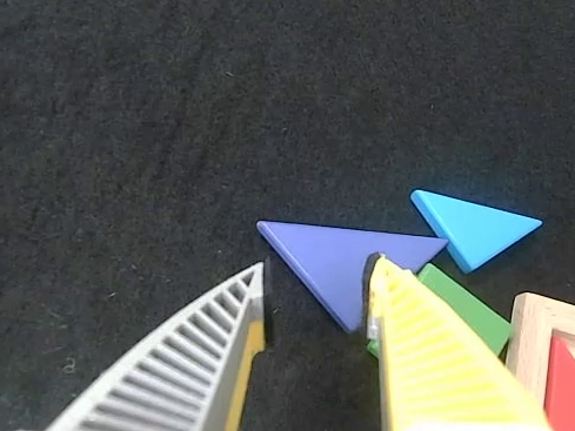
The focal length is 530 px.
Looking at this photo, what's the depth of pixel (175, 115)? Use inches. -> around 7.9 inches
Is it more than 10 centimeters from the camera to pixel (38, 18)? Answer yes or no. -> yes
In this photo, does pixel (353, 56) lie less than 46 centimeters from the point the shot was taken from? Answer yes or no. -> yes
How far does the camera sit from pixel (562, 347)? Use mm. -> around 178 millimeters
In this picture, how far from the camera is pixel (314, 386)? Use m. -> around 0.173 meters
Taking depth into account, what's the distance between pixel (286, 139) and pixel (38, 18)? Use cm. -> around 10.8 centimeters
